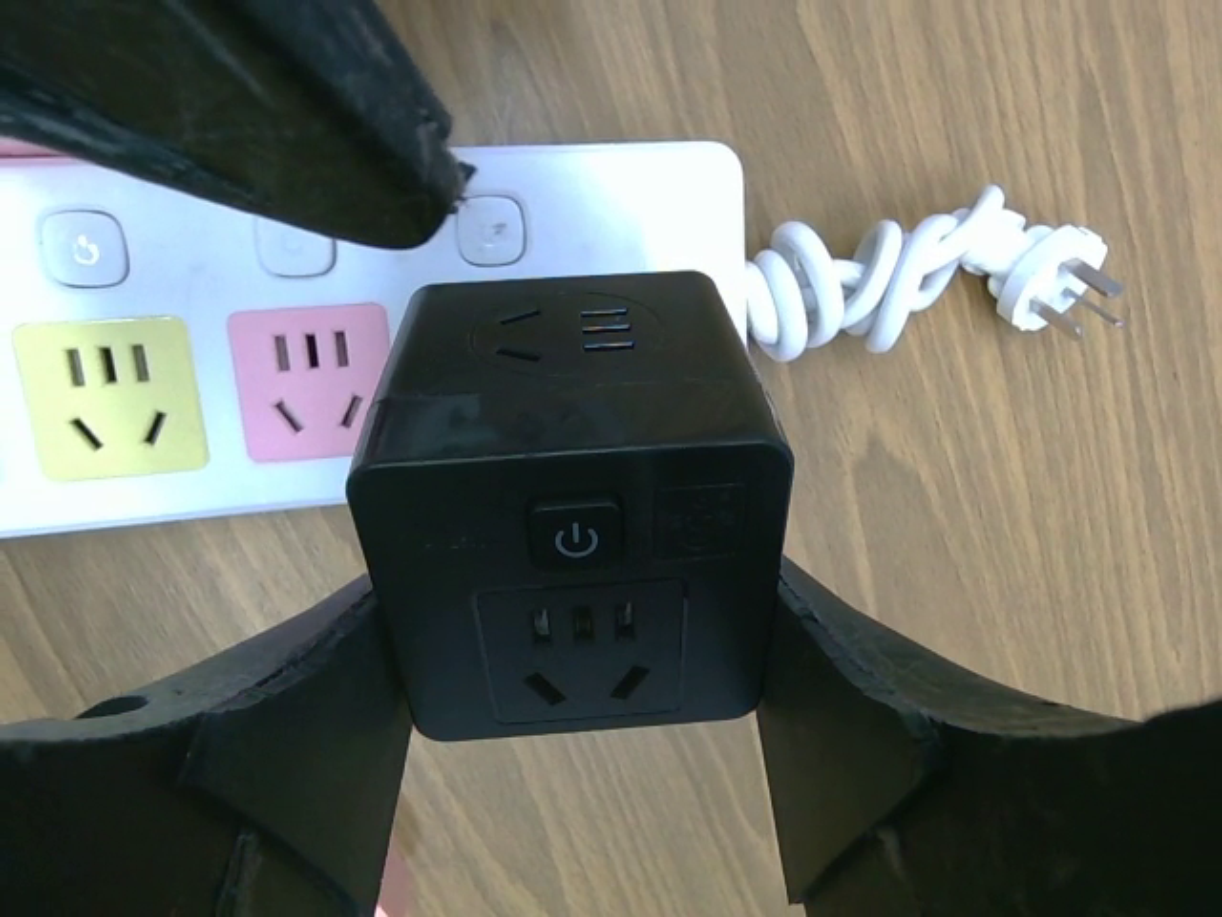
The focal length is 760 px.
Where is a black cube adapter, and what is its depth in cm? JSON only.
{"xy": [569, 478], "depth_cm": 9.9}
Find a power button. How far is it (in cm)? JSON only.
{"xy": [575, 533], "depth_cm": 10.4}
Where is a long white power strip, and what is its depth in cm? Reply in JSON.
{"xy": [193, 344], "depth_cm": 16.3}
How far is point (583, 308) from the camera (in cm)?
13.0
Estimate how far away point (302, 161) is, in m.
0.049
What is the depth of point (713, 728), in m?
0.241
